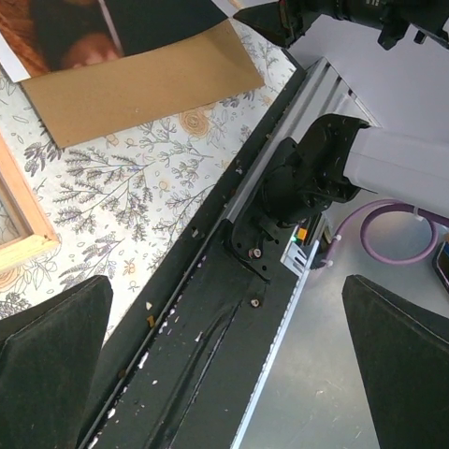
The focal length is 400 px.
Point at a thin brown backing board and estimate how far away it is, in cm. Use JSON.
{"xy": [94, 100], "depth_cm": 39.3}
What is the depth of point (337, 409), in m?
0.466
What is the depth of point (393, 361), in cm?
10.4
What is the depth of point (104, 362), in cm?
33.4
